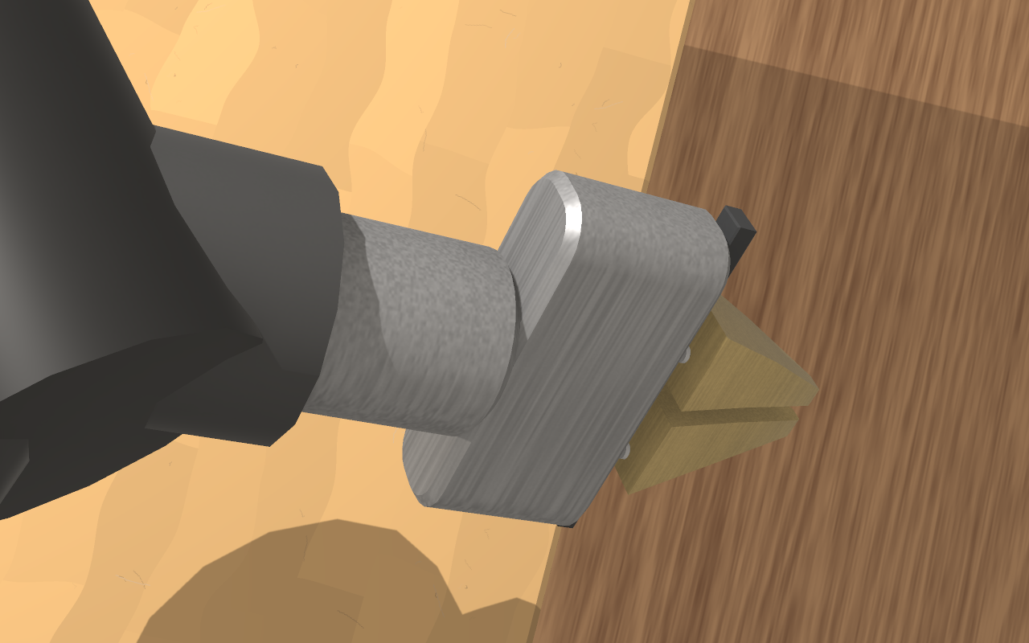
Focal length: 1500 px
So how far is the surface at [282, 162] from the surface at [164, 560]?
21.1 centimetres
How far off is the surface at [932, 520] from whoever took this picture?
138.4 centimetres
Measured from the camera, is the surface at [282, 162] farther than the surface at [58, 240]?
yes
